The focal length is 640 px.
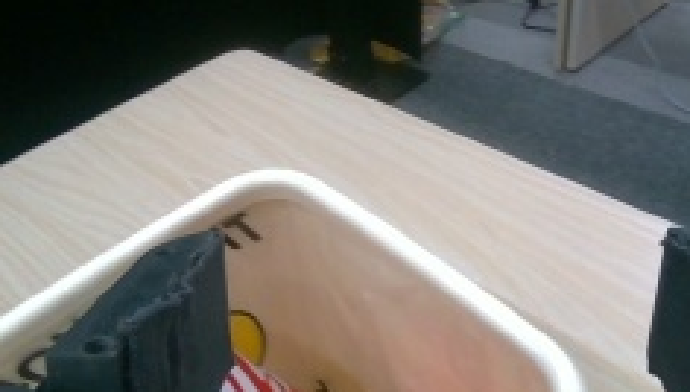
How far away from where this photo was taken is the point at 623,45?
1795 mm

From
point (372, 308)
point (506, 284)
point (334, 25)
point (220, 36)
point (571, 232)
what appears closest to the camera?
point (372, 308)

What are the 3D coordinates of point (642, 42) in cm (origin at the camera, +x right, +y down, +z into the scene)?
(84.7, -43.8, 178.0)

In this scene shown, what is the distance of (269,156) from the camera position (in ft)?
1.709

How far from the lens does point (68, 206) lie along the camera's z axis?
0.508m

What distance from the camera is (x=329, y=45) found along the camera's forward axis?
161.3 cm

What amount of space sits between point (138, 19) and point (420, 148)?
0.853m

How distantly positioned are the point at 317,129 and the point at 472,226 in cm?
17.6

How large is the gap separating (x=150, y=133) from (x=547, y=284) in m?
0.370

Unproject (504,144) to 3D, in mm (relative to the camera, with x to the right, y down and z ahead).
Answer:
(385, -122, 1519)

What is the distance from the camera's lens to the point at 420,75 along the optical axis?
179.1 cm

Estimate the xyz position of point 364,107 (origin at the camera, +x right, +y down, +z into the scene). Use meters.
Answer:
(0.017, -0.077, 0.558)

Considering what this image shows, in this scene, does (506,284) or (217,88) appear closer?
(506,284)

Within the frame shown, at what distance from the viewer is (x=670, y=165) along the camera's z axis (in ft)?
4.532

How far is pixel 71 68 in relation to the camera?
1.113 meters

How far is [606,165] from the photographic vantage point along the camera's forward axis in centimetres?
141.1

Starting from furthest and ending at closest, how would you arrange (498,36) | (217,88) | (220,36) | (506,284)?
(498,36), (220,36), (217,88), (506,284)

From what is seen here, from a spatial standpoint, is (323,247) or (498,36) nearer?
(323,247)

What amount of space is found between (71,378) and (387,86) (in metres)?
1.720

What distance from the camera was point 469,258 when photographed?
40.3 centimetres

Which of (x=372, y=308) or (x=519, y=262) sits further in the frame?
(x=519, y=262)

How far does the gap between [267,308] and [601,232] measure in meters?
0.238

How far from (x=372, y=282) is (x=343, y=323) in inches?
1.75
